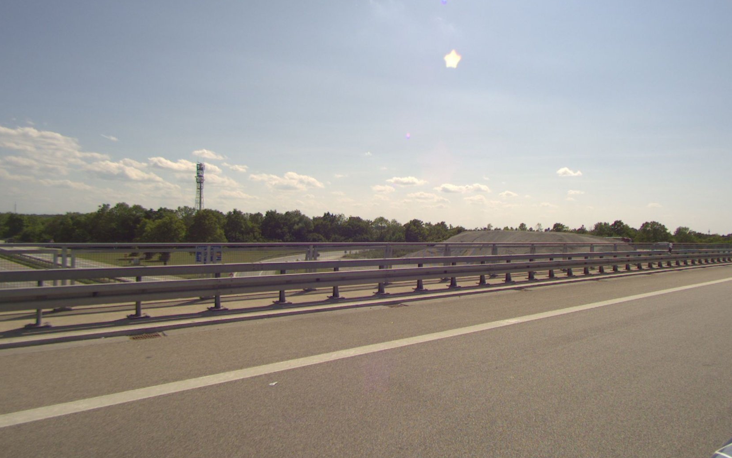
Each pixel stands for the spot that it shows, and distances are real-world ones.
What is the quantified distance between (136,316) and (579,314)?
8.07 meters

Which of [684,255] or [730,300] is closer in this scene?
[730,300]

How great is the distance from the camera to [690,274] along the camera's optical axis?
1782cm

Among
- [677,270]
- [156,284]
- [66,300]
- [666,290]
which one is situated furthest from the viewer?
[677,270]

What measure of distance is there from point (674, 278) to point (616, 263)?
208 cm

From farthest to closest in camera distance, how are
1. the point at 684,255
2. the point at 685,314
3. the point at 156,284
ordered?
the point at 684,255, the point at 685,314, the point at 156,284

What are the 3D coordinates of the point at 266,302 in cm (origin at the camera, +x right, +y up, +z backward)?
(-203, -143, -904)

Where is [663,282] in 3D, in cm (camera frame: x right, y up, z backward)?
(1008, -176, -1463)

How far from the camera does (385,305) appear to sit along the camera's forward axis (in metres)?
9.45

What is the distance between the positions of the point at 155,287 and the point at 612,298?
406 inches

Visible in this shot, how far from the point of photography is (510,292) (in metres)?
11.9

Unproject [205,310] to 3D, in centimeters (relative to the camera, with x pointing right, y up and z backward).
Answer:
(-290, -143, -803)

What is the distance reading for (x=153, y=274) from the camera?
7569 mm

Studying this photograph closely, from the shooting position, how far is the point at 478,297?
10832mm

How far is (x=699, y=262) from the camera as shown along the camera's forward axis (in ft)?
84.3

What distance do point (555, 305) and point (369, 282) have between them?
4157 millimetres

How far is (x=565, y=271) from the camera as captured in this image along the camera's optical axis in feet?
57.0

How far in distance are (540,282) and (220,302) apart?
389 inches

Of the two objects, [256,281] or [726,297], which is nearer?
[256,281]

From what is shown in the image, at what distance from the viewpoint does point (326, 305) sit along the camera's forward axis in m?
9.03

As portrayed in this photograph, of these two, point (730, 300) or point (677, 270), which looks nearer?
point (730, 300)

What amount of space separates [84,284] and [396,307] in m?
5.80

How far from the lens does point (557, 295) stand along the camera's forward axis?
1128 cm
